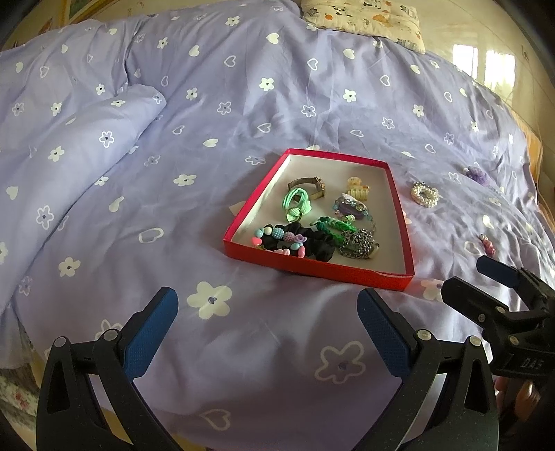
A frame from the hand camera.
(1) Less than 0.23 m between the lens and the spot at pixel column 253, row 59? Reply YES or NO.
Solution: NO
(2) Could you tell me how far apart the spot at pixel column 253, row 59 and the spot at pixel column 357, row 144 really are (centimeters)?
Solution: around 37.4 cm
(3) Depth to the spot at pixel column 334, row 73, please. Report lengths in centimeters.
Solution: around 47.6 cm
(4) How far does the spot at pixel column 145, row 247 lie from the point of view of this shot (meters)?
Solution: around 0.250 m
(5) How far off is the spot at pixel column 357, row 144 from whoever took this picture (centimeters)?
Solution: around 45.7 cm
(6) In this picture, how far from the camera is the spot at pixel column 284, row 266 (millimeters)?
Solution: around 223 mm
